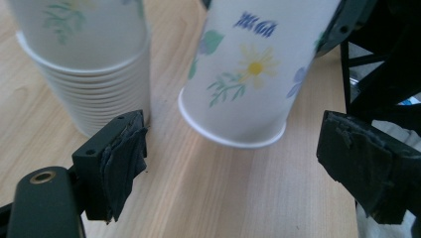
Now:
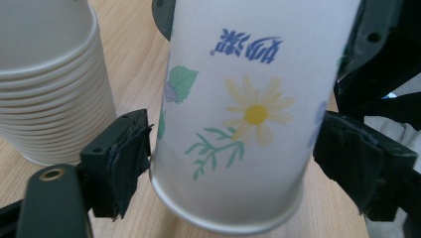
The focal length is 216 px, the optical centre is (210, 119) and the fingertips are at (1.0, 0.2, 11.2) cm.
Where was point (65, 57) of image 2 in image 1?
[122, 64]
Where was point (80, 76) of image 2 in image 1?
[130, 77]
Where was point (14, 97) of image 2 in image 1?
[79, 87]
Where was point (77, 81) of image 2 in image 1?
[127, 81]
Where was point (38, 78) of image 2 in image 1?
[99, 78]
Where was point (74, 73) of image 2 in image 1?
[127, 75]
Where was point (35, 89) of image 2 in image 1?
[95, 84]
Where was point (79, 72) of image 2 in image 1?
[130, 75]
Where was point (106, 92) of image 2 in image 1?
[146, 86]
